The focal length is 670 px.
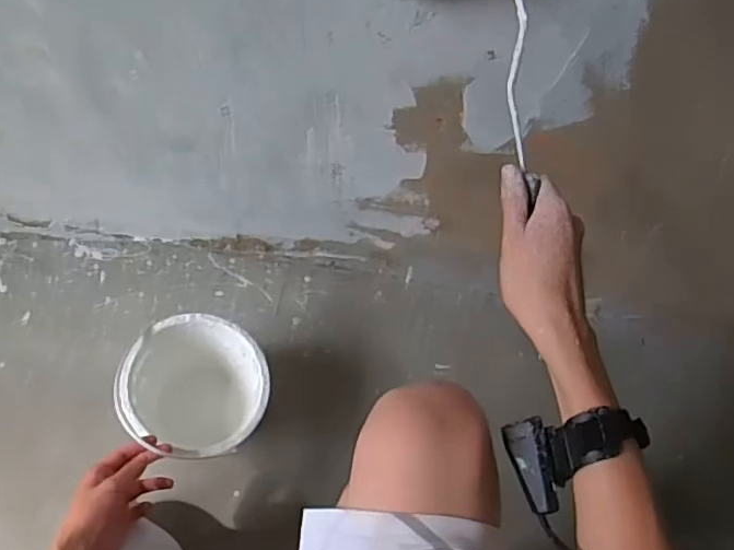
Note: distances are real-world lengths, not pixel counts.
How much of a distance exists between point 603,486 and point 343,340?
609mm

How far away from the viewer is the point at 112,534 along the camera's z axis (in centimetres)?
62.5

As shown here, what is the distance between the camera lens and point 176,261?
101.2cm

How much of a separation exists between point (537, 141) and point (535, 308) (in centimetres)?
32.2

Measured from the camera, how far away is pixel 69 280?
96.0cm

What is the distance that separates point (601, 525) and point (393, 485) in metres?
0.154

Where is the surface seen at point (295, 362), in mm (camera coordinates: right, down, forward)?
(-105, 128, 972)

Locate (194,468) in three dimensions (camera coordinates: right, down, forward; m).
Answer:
(-0.234, 0.266, 0.874)

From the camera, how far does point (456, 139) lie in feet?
2.463

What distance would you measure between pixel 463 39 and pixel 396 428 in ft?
1.212

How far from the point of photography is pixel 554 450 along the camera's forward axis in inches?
18.64

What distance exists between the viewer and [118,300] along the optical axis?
0.966m

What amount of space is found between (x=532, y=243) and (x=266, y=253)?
60.0 cm

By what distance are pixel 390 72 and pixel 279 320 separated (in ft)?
1.529

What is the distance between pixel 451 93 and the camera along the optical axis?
681 millimetres

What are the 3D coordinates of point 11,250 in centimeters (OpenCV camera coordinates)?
(-55.4, -5.2, 95.8)

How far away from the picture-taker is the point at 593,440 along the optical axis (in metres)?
0.452

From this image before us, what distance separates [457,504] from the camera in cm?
43.6
